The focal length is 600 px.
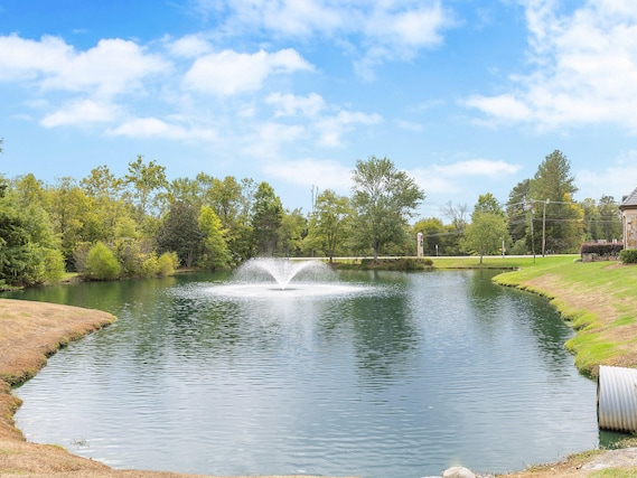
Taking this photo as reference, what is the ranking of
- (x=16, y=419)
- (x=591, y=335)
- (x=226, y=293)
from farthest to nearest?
(x=226, y=293), (x=591, y=335), (x=16, y=419)

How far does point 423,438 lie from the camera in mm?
14702

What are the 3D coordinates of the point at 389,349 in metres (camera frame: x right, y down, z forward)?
(3.04, 4.78, 25.95)

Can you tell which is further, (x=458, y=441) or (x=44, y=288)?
(x=44, y=288)

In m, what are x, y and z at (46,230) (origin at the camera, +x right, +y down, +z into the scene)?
(-28.08, -0.92, 62.31)

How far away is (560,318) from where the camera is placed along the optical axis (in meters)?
34.7

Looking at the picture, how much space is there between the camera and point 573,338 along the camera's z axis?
2716 centimetres

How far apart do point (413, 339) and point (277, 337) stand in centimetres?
653

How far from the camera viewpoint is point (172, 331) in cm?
3153

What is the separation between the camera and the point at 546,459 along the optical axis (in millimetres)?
13163

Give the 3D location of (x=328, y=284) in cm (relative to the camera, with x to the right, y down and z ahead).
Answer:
(105, 477, 6243)

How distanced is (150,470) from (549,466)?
8169 mm

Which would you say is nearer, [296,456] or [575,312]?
[296,456]

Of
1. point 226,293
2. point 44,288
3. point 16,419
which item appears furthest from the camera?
point 44,288

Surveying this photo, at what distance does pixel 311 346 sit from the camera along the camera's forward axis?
1055 inches

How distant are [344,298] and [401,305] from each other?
6077 millimetres

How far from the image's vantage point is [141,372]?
72.8 feet

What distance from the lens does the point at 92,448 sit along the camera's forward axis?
14222mm

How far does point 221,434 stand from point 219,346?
12.1 metres

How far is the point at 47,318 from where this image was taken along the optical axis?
32.0 m

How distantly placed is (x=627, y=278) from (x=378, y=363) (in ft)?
82.4

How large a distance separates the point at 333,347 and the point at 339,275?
53.0m
